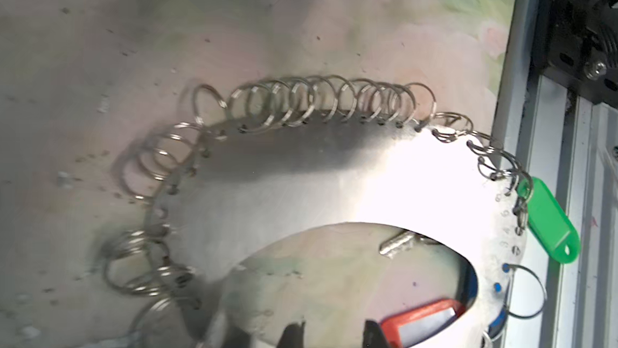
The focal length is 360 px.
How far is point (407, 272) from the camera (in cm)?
17.2
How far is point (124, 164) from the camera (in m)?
0.151
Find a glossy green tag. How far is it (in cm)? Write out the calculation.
Position in the image: (548, 223)
Endpoints: (521, 182), (574, 260)
Size in pixels = √((574 − 521)² + (260 − 182)²) = 94 px
Real size ≈ 5.2 cm
Distance from the camera = focal length × real size / size in pixels = 360 × 5.2 / 94 = 19.9 cm
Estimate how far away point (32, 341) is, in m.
0.127
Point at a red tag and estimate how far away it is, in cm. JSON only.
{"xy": [422, 320], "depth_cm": 16.7}
